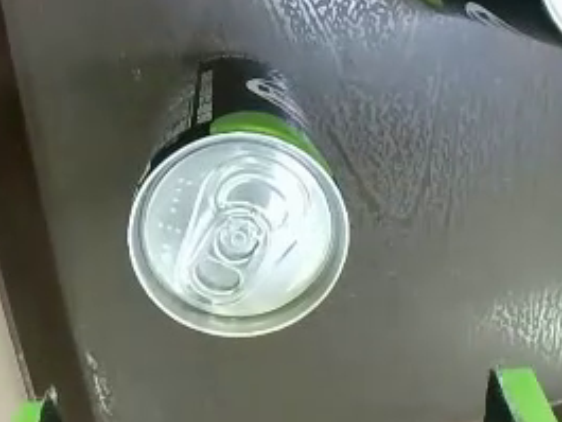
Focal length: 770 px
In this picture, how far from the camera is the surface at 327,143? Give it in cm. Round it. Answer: 30 cm.
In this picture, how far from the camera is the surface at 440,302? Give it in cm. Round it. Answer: 33 cm.
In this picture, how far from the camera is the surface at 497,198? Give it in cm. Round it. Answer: 32 cm.
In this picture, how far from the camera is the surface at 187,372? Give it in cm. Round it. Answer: 33 cm.
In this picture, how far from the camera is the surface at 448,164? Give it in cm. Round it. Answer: 31 cm.
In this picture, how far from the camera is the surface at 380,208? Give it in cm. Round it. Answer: 31 cm.
